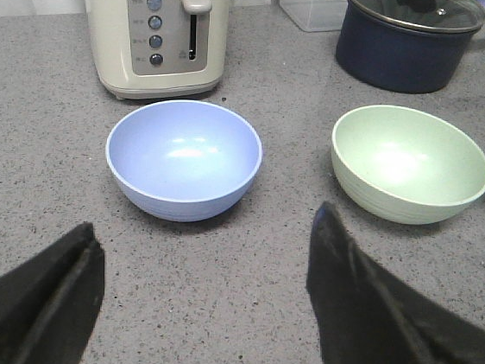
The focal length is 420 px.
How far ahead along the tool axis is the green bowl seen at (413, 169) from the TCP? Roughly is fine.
That'd be 30 cm.
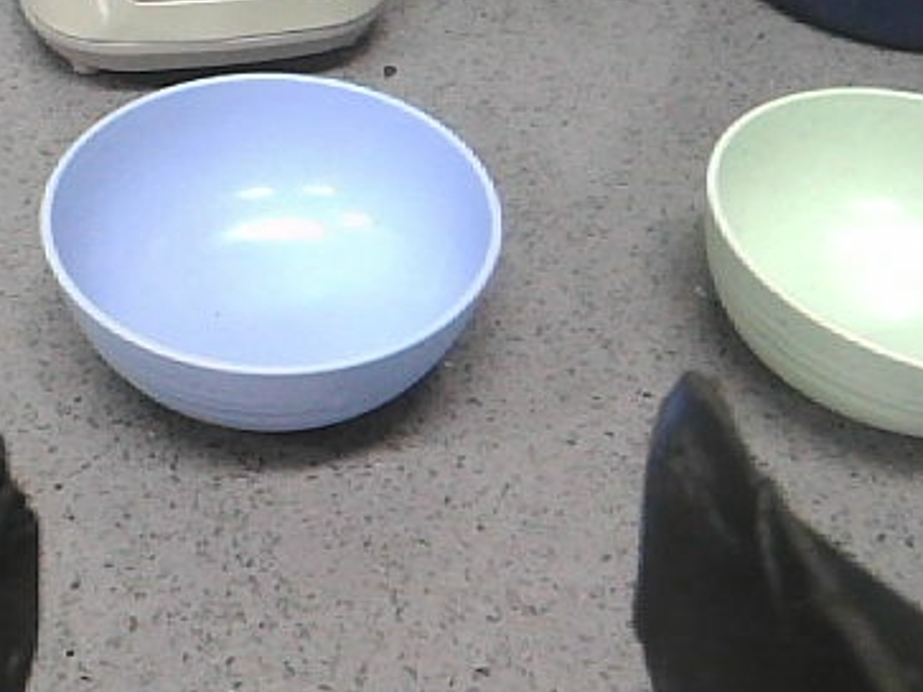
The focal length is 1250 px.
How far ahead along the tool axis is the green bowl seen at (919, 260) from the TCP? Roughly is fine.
That'd be 30 cm.
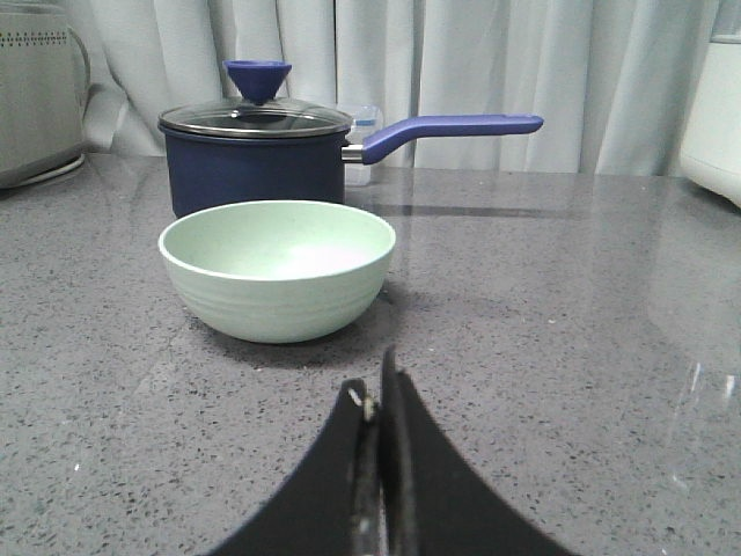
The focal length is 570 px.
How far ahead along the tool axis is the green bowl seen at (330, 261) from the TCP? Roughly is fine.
That'd be 26 cm.
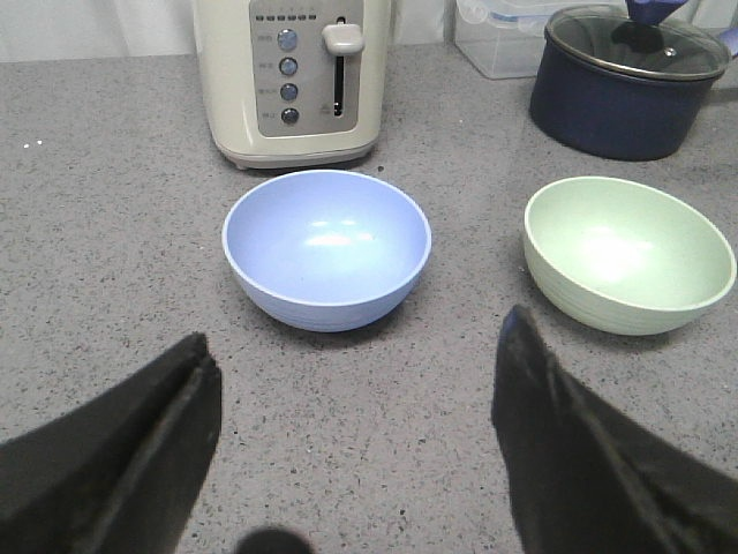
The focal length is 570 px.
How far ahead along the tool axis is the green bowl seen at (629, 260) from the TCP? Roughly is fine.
That'd be 30 cm.
